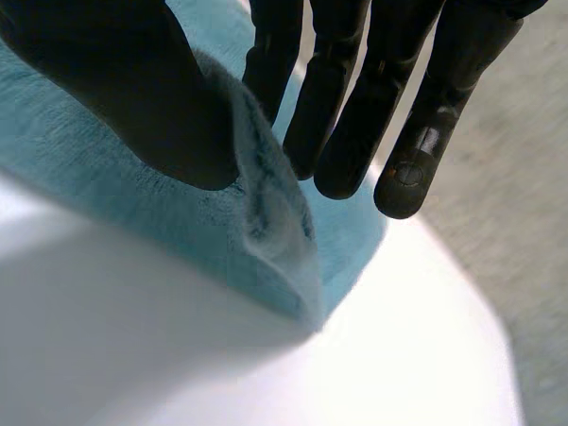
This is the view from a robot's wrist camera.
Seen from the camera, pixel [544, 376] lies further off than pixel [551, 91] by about 3.5 inches.
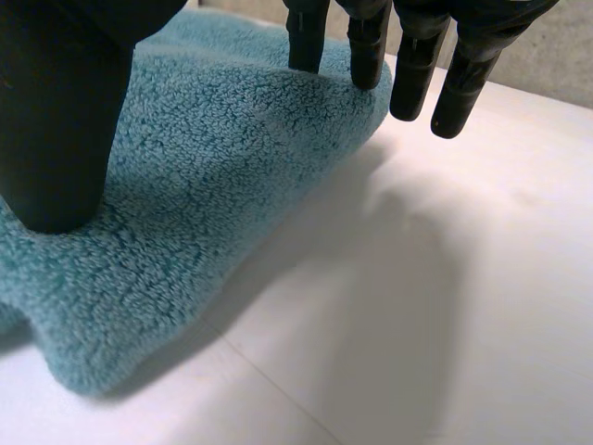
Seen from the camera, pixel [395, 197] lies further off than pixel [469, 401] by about 4.3 inches.
